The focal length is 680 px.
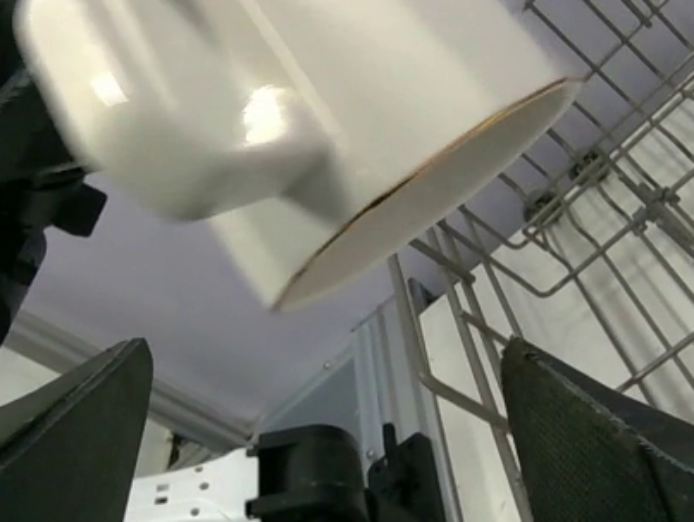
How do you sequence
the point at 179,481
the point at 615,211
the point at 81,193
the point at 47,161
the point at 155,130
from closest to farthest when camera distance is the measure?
the point at 155,130 → the point at 47,161 → the point at 81,193 → the point at 179,481 → the point at 615,211

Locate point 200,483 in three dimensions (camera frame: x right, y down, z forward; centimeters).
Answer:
(-9.7, 14.7, 44.5)

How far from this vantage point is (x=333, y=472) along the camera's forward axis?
437 mm

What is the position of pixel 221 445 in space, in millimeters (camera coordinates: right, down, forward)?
(-149, 218, 798)

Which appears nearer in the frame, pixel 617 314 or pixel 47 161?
pixel 47 161

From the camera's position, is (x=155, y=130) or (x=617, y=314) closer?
(x=155, y=130)

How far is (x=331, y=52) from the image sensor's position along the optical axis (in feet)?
0.37

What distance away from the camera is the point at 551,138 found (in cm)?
56.7

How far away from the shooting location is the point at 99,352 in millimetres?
746

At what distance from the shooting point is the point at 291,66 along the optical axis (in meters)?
0.12

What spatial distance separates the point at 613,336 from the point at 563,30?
0.24 m

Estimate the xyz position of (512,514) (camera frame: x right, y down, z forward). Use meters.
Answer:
(0.113, 0.174, 0.466)

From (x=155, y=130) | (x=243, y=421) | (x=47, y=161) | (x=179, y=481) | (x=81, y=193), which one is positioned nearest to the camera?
(x=155, y=130)

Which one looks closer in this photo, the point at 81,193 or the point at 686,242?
the point at 81,193

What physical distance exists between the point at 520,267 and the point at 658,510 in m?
0.52

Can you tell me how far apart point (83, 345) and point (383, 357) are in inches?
12.99

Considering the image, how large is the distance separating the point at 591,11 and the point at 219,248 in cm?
39.7

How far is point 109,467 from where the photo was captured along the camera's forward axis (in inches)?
4.56

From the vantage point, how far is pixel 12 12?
6.34 inches

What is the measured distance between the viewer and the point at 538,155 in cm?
57.5

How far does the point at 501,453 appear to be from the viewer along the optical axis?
488mm

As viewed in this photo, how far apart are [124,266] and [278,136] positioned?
0.61m

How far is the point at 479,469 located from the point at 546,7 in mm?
353
